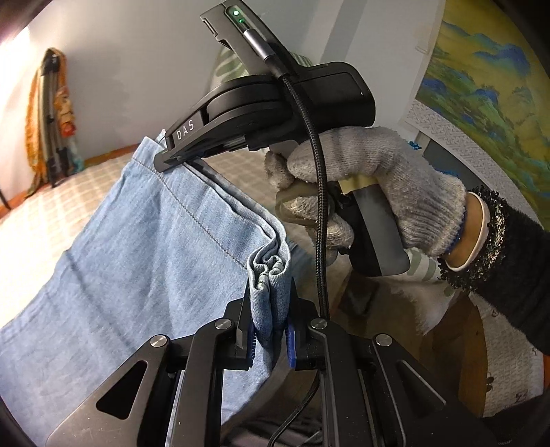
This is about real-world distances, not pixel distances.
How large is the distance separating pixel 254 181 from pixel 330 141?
38.4 cm

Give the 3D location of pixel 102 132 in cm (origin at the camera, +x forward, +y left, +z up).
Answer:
(39.1, 45.0, 25.4)

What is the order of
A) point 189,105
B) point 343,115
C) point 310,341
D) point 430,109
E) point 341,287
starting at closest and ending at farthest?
point 310,341 < point 343,115 < point 341,287 < point 189,105 < point 430,109

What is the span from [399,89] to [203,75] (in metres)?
1.045

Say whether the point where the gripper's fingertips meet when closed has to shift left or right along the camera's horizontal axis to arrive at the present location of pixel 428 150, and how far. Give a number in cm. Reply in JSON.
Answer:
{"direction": "right", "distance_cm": 93.3}

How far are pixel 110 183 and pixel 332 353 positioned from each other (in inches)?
19.23

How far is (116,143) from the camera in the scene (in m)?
0.449

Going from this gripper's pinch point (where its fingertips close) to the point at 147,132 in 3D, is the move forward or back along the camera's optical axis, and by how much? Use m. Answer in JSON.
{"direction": "forward", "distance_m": 0.391}

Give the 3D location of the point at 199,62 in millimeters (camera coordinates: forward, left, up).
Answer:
(499, 231, 527)

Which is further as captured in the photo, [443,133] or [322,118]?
[443,133]

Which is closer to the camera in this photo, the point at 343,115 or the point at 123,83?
the point at 343,115

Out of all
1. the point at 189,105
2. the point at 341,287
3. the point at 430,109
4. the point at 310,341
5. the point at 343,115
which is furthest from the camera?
the point at 430,109

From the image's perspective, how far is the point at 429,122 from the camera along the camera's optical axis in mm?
896

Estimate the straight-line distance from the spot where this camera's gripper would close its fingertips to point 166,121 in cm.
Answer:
65.7

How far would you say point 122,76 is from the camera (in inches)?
13.26

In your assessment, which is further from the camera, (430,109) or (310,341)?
(430,109)

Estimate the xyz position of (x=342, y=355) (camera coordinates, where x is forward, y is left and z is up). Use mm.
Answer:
(59, -23, -41)

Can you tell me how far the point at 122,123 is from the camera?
0.431 meters

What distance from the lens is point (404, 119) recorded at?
95.9 cm

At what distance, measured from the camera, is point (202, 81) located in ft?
1.845

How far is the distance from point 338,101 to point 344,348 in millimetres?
108

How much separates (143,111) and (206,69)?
0.834 ft

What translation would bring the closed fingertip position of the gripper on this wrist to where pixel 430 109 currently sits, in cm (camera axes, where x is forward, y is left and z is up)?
(72.5, -92.7, 73.5)

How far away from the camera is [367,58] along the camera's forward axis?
33.38 inches

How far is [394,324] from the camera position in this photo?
1.478ft

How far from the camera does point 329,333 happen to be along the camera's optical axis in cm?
7.1

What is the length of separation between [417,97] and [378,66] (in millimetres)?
291
